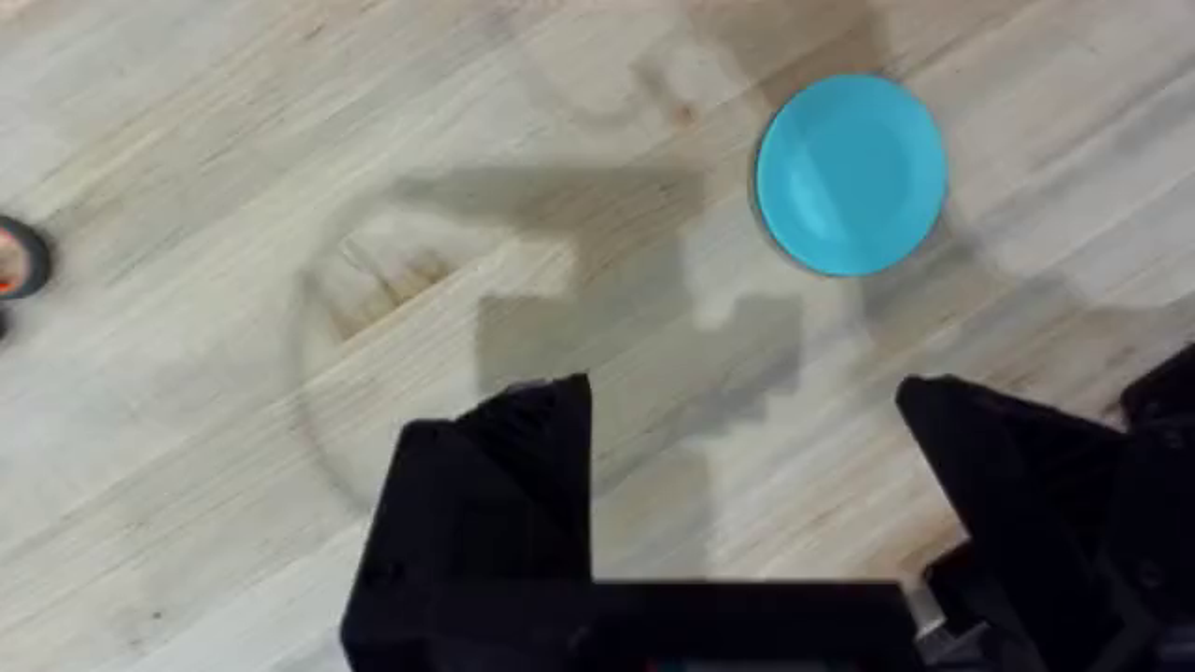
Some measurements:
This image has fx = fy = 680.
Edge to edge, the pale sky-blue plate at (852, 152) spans 115 millimeters.
